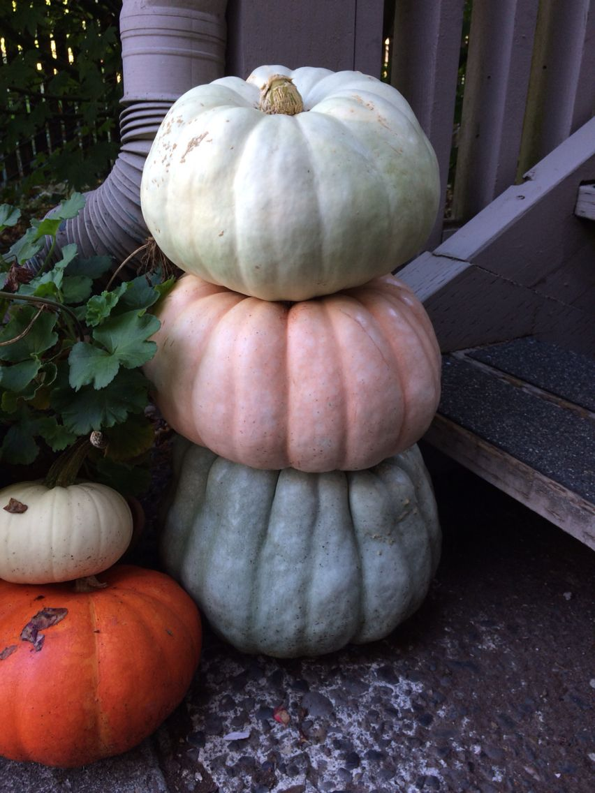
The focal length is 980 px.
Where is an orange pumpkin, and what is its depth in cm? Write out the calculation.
Location: (297, 374)
Endpoints: (144, 367), (437, 381)
Size in pixels = sqrt((437 - 144)**2 + (381 - 367)**2) = 293 px
Physical size ~ 29.6 cm
Depth = focal length * physical size / size in pixels = 980 * 29.6 / 293 = 99.0 cm
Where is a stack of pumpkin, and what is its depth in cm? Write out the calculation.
Location: (296, 355)
Endpoints: (280, 65), (308, 653)
Size in pixels = sqrt((308 - 280)**2 + (653 - 65)**2) = 589 px
Physical size ~ 59.8 cm
Depth = focal length * physical size / size in pixels = 980 * 59.8 / 589 = 99.5 cm
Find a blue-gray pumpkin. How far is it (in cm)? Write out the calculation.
Location: (302, 549)
Endpoints: (163, 539), (437, 558)
Size in pixels = sqrt((437 - 163)**2 + (558 - 539)**2) = 275 px
Physical size ~ 29.4 cm
Depth = focal length * physical size / size in pixels = 980 * 29.4 / 275 = 104.8 cm
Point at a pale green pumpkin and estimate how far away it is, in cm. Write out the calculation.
Location: (290, 182)
Endpoints: (140, 187), (438, 178)
Size in pixels = sqrt((438 - 140)**2 + (187 - 178)**2) = 298 px
Physical size ~ 29.1 cm
Depth = focal length * physical size / size in pixels = 980 * 29.1 / 298 = 95.7 cm
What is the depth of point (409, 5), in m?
1.35
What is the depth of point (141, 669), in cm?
94.1
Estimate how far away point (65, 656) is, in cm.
92.3
